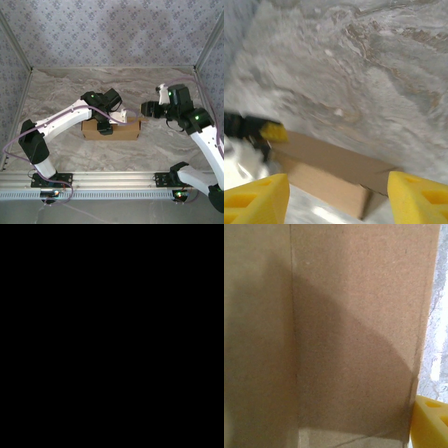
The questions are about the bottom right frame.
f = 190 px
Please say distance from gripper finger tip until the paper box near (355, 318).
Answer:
about 5.0 cm
